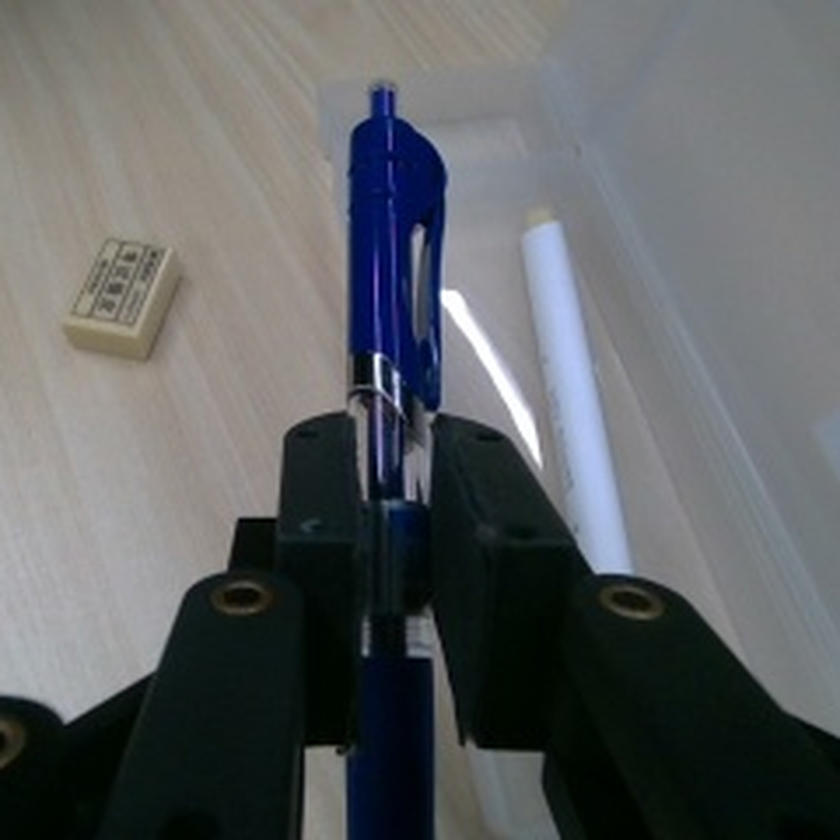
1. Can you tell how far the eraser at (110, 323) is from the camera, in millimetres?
201 mm
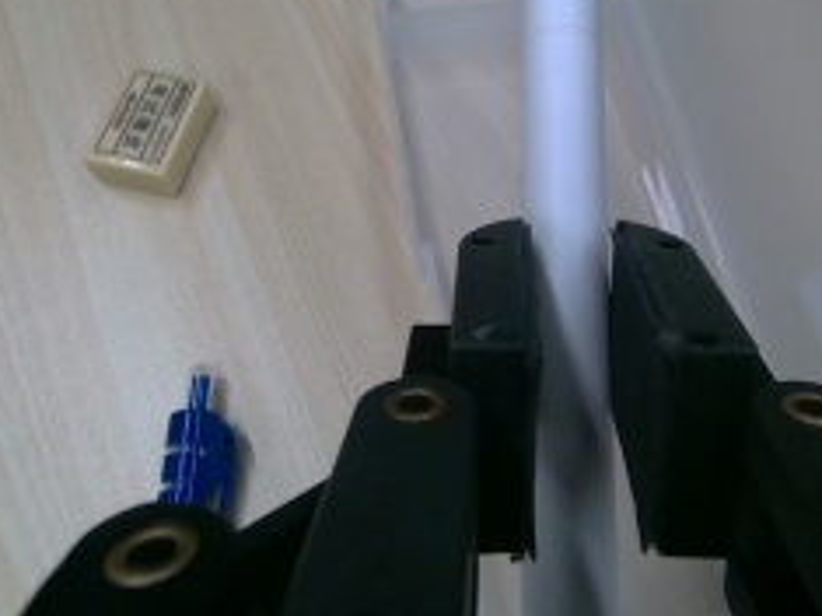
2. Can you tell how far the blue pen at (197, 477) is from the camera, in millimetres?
166 mm
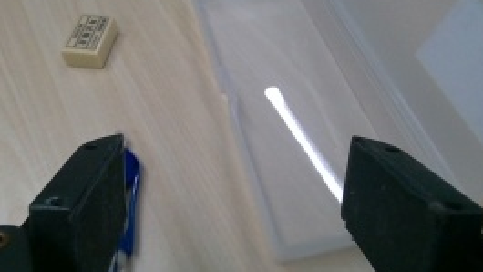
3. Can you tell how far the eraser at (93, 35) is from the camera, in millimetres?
227 mm
